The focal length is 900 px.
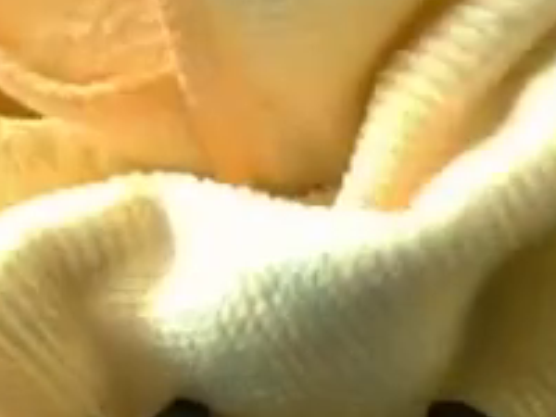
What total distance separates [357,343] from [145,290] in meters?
0.024

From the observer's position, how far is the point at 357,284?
0.289 ft

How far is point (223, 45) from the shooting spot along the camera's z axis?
0.104 meters

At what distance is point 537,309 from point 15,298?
0.058 metres

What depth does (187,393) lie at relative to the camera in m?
0.100

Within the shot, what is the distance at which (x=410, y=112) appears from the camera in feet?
0.325

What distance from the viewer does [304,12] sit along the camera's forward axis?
0.334 ft

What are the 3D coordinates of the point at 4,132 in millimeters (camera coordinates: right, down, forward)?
(-35, -10, 116)

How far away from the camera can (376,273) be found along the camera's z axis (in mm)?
88

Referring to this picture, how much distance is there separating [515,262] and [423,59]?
2.4 centimetres

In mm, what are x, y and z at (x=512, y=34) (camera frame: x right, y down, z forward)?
(24, -18, 97)

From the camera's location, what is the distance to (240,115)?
0.358 ft

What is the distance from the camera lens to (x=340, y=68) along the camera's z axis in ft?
0.344

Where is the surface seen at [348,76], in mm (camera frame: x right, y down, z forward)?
(8, -15, 106)

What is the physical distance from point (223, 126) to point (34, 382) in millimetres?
38

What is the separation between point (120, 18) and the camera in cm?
11.6
